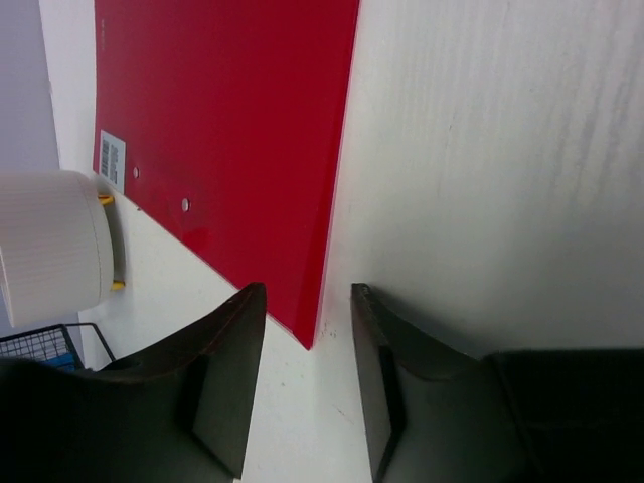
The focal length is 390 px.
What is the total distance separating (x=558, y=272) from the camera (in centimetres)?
9.7

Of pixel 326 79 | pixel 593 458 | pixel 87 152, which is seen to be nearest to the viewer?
pixel 593 458

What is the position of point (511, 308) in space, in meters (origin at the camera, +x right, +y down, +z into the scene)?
(0.051, 0.017, 0.107)

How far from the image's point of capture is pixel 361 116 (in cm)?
13.5

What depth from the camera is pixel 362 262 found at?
14.6 centimetres

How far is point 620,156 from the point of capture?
0.275 ft

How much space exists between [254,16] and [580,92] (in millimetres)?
136

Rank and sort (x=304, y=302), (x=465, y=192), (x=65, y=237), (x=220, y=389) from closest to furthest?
1. (x=220, y=389)
2. (x=465, y=192)
3. (x=304, y=302)
4. (x=65, y=237)

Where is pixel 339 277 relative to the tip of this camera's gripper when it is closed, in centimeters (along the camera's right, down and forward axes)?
(1.2, -0.4, 0.7)

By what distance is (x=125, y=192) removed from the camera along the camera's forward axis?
342 mm

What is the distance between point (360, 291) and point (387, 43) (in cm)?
7.9

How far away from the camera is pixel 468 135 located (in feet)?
0.355

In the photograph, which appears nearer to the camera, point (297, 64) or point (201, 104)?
point (297, 64)

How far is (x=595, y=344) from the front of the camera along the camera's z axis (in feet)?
0.305

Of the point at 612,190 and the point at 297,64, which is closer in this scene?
the point at 612,190

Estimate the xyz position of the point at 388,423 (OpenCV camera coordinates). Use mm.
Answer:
(11, 30, 66)

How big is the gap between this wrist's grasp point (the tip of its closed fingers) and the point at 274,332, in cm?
6.0

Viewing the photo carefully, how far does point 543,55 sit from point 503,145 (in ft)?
0.071

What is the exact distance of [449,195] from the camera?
0.379 feet

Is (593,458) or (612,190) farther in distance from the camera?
(612,190)

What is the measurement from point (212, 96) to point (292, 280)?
0.353ft

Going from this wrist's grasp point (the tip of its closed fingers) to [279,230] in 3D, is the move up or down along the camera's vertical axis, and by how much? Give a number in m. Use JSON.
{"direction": "up", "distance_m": 0.024}

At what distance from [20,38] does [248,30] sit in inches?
20.05

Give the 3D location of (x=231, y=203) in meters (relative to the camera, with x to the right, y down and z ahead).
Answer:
(-0.049, -0.023, 0.207)

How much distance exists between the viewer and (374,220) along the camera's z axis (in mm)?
138

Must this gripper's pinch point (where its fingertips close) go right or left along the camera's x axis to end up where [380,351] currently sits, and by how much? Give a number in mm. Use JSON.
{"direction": "right", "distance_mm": 17}

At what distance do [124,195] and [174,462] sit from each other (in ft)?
1.106
